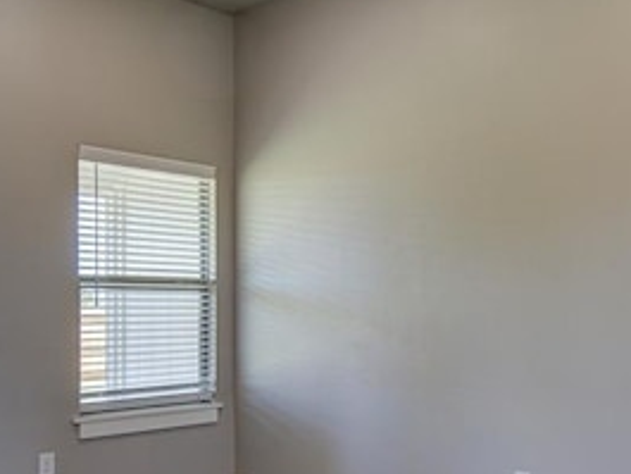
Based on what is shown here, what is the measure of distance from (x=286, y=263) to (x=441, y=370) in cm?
130

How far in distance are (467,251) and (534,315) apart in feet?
1.62

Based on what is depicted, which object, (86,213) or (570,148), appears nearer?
(570,148)

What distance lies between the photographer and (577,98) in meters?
3.52

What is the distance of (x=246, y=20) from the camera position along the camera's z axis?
17.2ft

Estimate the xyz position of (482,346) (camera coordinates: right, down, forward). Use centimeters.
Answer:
(81, 53, 377)

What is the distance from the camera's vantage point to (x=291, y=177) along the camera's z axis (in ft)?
15.9

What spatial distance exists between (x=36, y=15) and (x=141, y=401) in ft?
7.10

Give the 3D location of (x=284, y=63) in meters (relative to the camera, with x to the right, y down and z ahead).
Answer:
(-0.17, -1.03, 4.97)

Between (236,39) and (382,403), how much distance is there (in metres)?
2.56

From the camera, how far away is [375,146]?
4390 mm

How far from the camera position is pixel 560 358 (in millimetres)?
3461

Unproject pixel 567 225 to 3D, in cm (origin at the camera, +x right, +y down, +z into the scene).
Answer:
(113, -5, 350)

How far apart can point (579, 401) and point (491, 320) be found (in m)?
0.58

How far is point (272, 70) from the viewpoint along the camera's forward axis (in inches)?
199

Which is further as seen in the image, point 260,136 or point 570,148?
point 260,136

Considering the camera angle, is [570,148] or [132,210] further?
[132,210]

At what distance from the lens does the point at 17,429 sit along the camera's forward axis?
4.14m

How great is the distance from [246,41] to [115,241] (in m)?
1.57

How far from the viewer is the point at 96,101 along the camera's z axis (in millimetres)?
4595

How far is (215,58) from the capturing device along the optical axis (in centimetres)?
523
